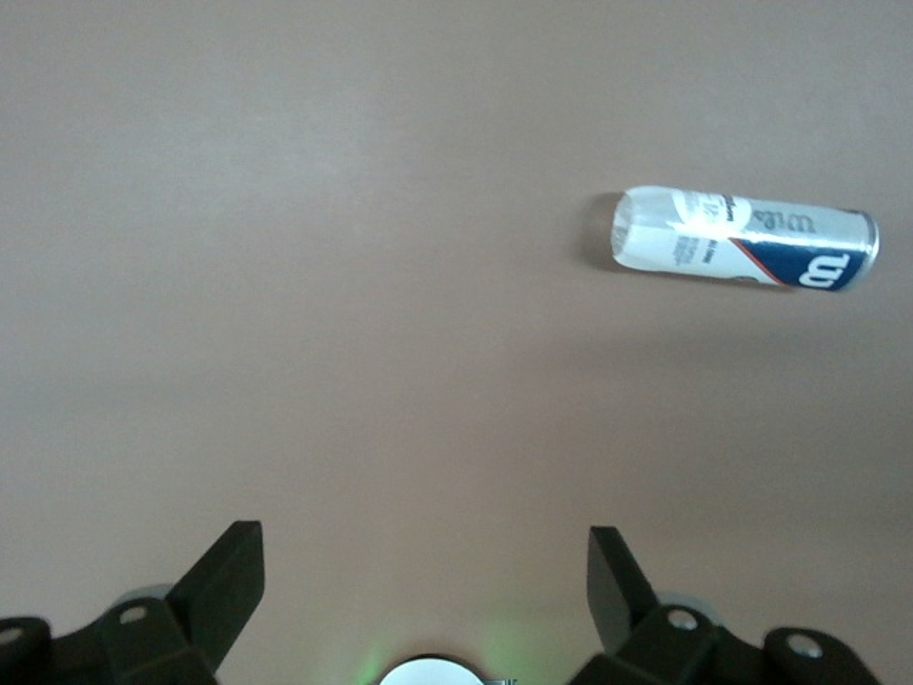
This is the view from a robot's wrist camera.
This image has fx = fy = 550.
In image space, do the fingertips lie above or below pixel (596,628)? Above
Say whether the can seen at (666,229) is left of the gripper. Nope
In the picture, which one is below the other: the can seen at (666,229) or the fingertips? The fingertips
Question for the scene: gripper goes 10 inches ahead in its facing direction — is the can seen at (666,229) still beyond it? Yep
